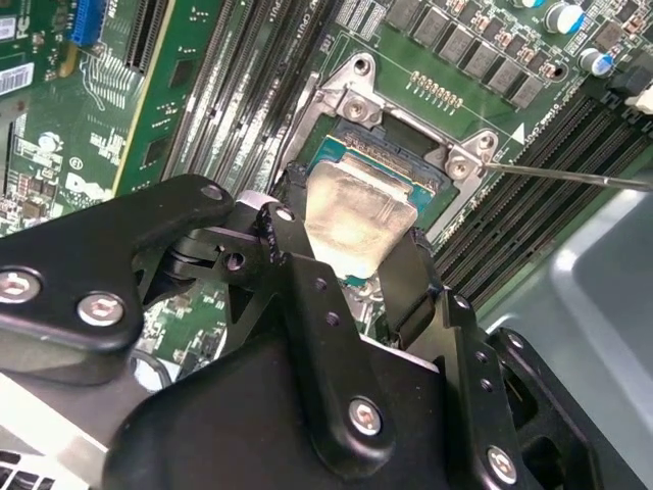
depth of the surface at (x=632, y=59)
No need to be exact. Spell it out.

Thirteen centimetres.

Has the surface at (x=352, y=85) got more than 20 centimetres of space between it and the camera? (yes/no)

No.

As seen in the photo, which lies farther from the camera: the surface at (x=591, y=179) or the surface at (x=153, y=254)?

The surface at (x=591, y=179).

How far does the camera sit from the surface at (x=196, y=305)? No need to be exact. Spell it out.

Twenty-one centimetres.

